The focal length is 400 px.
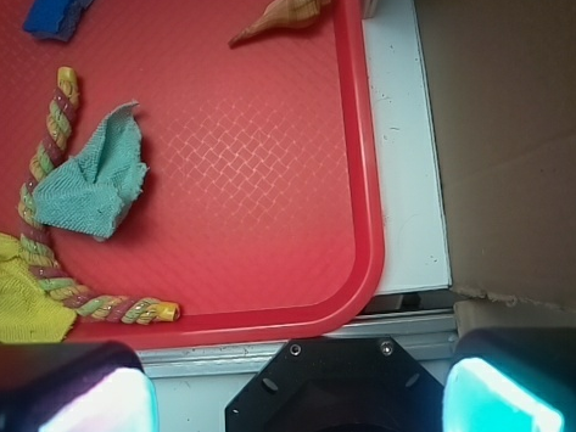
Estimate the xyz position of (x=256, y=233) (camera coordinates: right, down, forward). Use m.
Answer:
(-0.022, 0.012, 0.285)

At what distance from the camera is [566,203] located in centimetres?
16.7

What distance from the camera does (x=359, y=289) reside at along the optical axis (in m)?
0.269

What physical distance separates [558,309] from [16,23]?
0.414 metres

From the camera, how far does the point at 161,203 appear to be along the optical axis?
0.288m

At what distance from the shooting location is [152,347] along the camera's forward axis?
270mm

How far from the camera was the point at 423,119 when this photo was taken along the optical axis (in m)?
0.292

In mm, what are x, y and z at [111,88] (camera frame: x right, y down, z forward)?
(-132, -96, 296)

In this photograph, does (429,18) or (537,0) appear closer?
(537,0)

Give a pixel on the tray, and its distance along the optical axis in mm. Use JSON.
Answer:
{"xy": [269, 205], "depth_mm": 287}

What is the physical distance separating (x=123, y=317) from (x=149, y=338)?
0.075ft

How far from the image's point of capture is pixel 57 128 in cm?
28.1

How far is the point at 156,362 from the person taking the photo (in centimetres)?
28.0

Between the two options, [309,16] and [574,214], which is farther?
[309,16]

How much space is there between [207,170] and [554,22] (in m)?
0.219

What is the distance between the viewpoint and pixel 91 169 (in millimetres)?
275

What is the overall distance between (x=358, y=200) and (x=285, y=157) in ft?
0.197

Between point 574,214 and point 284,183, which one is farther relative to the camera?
point 284,183

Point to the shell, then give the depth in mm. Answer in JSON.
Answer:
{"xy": [288, 9], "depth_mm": 270}
